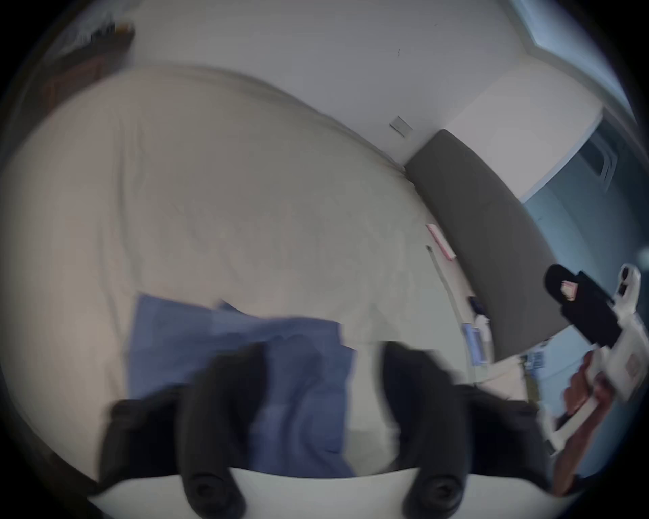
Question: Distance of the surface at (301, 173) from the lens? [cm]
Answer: 44.8 centimeters

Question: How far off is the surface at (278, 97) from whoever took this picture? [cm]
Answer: 72.5 centimeters

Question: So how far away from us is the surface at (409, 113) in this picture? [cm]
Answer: 100.8 centimeters

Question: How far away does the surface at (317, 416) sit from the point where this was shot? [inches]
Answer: 7.3 inches

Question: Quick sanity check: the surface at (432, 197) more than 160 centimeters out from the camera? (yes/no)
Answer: No

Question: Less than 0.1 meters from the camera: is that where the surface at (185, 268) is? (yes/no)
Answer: No

